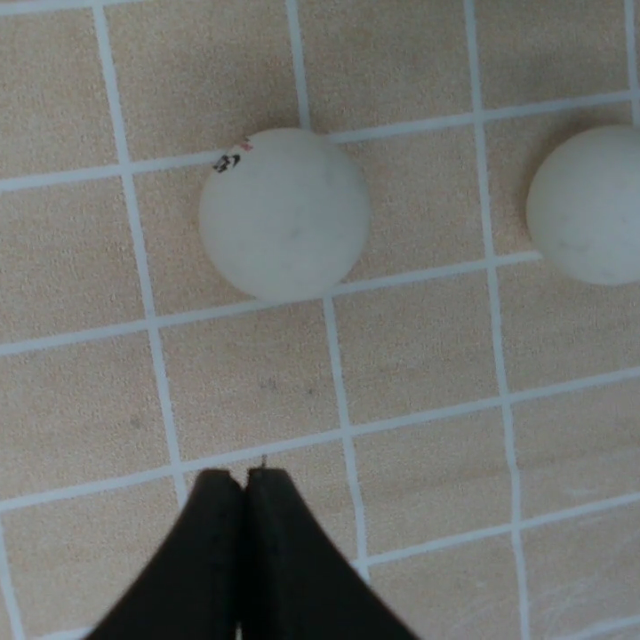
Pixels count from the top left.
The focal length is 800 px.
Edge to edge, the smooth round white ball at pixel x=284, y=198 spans 3.8 cm.
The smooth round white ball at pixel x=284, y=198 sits 16.9 cm from the camera.
